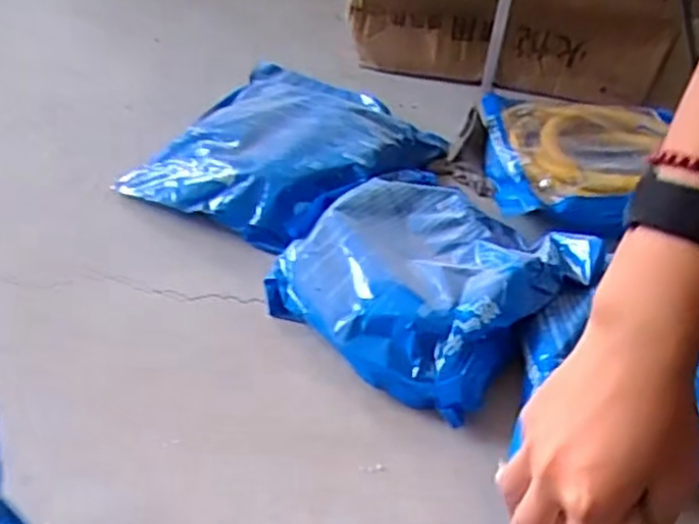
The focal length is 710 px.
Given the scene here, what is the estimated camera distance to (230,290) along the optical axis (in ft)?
2.24

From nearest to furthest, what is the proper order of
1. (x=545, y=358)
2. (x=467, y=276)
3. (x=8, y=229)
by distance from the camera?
1. (x=545, y=358)
2. (x=467, y=276)
3. (x=8, y=229)

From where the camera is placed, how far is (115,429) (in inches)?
21.69

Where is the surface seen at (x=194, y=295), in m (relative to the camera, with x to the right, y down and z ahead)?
(-0.148, 0.032, 0.671)

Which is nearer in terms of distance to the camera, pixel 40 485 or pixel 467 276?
pixel 40 485

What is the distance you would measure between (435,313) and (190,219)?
28.5cm

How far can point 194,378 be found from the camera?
1.932 ft

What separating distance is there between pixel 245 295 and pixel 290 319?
56mm

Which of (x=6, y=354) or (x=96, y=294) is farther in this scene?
(x=96, y=294)

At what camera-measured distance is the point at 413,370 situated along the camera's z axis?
1.917 ft

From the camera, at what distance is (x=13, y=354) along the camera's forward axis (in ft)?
1.92

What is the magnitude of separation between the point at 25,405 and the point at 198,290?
190 mm

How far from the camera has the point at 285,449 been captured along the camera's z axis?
0.56 m

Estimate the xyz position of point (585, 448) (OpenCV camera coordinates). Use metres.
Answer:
(0.105, 0.084, 0.331)

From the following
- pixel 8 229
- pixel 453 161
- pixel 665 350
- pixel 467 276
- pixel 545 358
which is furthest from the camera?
pixel 453 161

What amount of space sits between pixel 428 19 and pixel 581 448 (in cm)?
75.8

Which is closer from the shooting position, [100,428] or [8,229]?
[100,428]

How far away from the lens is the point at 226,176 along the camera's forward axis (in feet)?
2.44

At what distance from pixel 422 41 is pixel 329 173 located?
36.2cm

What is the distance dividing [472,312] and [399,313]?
2.32 inches

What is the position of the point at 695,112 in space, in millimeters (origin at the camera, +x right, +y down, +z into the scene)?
(146, -63, 314)

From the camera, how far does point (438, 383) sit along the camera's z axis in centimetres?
58.1

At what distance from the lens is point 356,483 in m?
0.54
